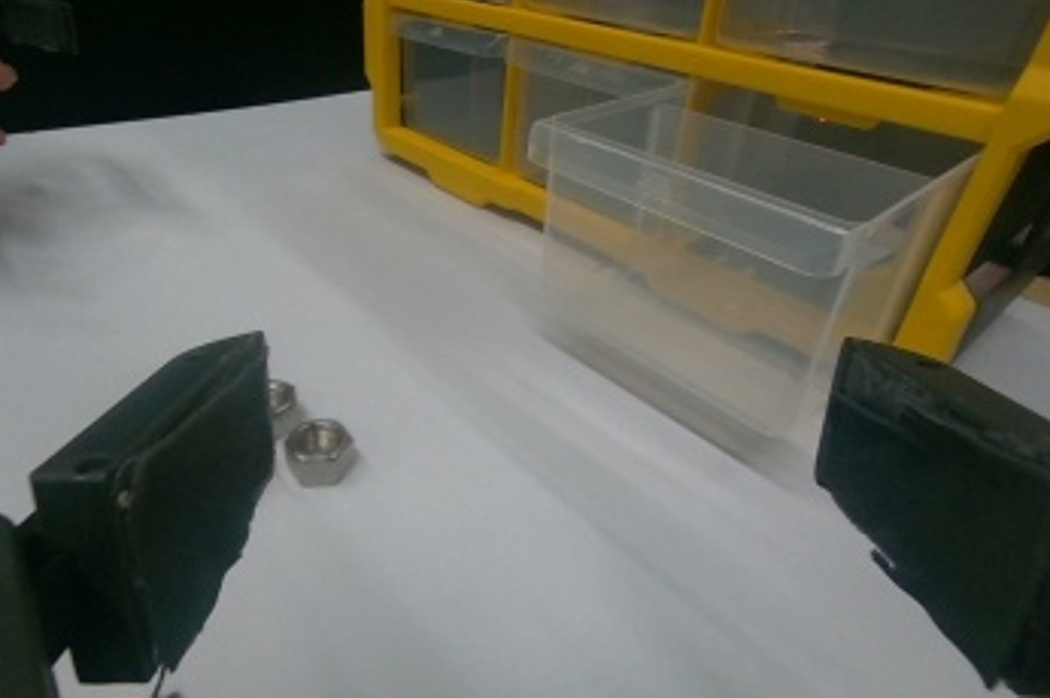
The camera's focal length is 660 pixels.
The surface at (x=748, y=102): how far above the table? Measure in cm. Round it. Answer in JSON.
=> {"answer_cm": 10}
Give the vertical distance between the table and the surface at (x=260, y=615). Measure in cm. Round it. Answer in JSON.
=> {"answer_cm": 0}
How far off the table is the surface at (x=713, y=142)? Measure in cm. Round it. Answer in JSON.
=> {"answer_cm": 9}
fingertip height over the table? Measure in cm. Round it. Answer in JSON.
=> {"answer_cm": 10}
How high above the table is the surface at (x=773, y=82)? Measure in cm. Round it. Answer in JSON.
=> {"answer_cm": 11}
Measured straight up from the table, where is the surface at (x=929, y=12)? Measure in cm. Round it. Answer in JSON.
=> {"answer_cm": 14}
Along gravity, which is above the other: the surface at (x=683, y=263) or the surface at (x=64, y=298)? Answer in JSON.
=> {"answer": "surface at (x=683, y=263)"}
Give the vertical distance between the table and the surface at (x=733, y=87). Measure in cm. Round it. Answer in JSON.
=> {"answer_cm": 10}
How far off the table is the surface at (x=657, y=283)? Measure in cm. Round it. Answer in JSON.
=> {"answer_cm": 6}
